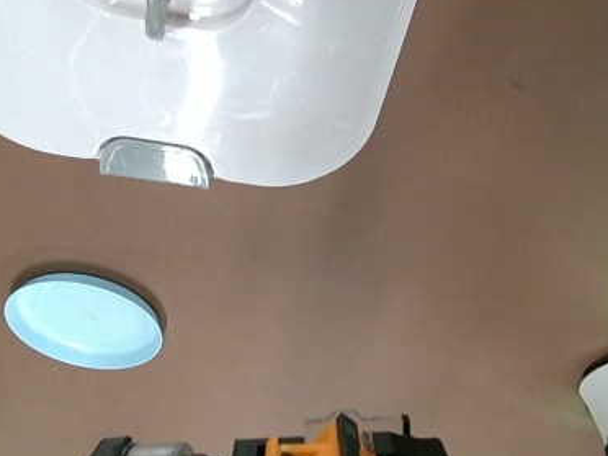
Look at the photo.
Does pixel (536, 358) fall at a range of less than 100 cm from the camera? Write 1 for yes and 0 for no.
1
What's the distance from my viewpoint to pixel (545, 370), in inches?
I'd estimate 31.5 in.
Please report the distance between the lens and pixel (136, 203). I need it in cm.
It's roughly 61.8 cm from the lens.
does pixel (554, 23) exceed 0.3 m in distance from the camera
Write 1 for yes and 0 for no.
1
